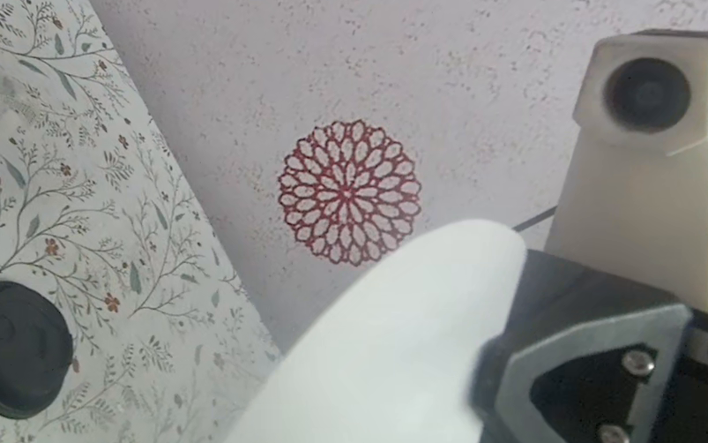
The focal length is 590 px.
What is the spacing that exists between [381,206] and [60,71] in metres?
0.407

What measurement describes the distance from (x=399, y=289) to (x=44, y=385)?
1.154 ft

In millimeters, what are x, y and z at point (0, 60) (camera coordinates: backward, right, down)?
(-483, -328, -140)

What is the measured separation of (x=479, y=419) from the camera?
6.26 inches

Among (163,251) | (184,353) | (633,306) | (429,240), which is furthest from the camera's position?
(163,251)

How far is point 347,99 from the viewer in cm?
73.2

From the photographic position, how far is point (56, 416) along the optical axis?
15.74 inches

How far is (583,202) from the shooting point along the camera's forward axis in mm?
232

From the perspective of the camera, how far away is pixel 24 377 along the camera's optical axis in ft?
1.198

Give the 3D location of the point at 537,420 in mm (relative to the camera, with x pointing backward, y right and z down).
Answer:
(-161, 39, 43)

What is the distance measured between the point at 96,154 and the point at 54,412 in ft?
0.871

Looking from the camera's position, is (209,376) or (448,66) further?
(448,66)

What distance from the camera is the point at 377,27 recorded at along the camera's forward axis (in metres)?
0.707

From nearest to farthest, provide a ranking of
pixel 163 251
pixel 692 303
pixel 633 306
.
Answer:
1. pixel 633 306
2. pixel 692 303
3. pixel 163 251

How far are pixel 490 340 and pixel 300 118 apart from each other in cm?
61.4

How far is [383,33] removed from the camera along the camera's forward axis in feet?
2.324

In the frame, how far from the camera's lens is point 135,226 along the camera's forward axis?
58.9 centimetres

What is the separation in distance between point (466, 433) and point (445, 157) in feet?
1.946

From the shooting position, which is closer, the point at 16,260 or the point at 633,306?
the point at 633,306

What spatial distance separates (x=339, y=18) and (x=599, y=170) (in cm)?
53.5

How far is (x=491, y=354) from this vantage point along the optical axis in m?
0.156

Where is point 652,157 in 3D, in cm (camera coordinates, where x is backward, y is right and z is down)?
(-21.7, 8.8, -2.0)
